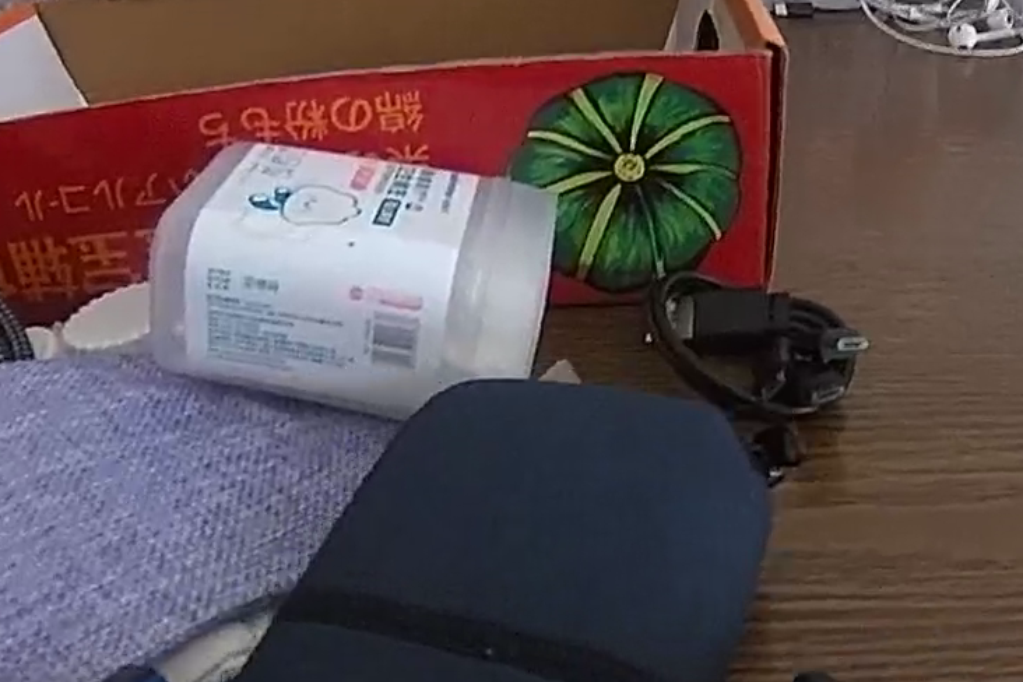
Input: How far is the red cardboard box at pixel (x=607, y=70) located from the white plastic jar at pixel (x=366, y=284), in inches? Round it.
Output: 3 inches
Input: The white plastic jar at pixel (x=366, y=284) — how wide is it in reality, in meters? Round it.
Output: 0.08 meters
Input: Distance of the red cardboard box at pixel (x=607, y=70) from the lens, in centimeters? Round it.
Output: 23 centimeters
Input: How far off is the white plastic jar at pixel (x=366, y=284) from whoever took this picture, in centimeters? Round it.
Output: 20 centimeters
